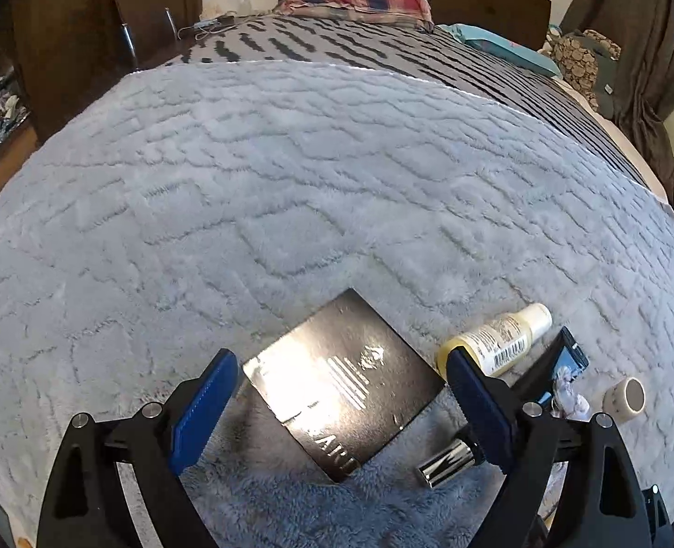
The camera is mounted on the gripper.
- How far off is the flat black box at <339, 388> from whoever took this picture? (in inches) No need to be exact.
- Roughly 5 inches
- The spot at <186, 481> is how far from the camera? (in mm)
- Roughly 100 millimetres
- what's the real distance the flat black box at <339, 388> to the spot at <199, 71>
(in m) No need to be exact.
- Roughly 0.52 metres
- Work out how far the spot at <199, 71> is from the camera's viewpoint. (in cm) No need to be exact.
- Roughly 36 centimetres
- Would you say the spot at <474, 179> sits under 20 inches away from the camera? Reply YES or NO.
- YES
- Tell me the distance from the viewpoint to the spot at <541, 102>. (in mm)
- Roughly 530 millimetres
